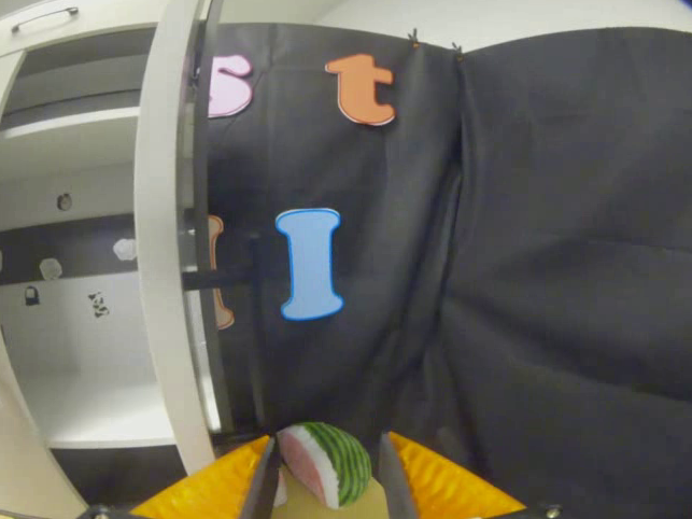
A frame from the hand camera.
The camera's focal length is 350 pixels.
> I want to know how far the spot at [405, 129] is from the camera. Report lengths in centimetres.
58 centimetres
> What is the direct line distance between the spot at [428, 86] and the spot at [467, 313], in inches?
20 inches
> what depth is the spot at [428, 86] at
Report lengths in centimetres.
60 centimetres
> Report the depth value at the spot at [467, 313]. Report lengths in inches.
23 inches
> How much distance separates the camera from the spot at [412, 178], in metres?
0.59 metres
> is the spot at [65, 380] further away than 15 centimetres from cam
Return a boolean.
true
